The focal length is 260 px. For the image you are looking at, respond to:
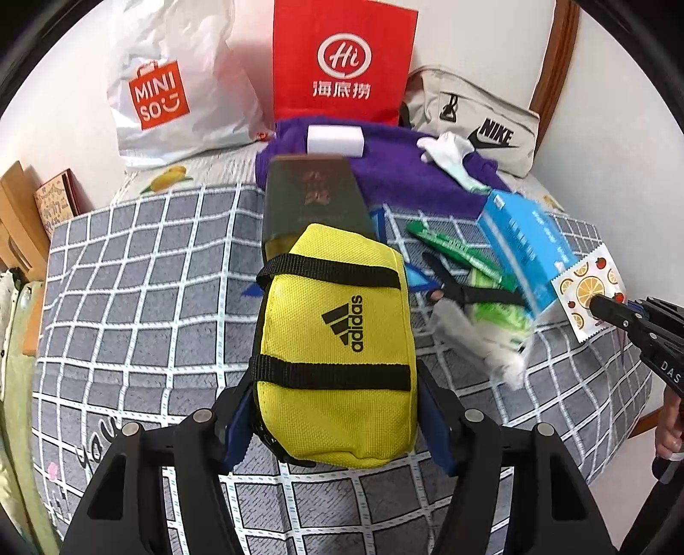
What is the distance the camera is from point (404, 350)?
0.103m

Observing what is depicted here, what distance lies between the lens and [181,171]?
30.9cm

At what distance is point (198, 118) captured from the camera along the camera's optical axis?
26.7cm

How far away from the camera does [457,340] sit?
19.6cm

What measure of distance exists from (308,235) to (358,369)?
6.7 cm

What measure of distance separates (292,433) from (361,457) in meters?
0.027

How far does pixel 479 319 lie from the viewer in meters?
0.178

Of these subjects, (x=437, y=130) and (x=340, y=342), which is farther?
(x=437, y=130)

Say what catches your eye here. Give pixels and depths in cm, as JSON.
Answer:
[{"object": "grey checked blanket", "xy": [141, 290], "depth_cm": 19.3}]

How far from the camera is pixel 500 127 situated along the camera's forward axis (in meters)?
0.371

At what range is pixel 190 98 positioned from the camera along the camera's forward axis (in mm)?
233

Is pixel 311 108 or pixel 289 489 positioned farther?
pixel 311 108

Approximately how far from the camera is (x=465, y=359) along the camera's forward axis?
0.189 m

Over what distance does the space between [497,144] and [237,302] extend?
0.545 meters

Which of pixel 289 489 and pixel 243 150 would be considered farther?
pixel 243 150

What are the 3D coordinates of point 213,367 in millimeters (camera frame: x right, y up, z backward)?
(-86, -49, -163)

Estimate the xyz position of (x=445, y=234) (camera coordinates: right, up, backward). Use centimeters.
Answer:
(12.3, 7.2, -27.7)

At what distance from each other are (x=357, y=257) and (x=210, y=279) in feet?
0.459
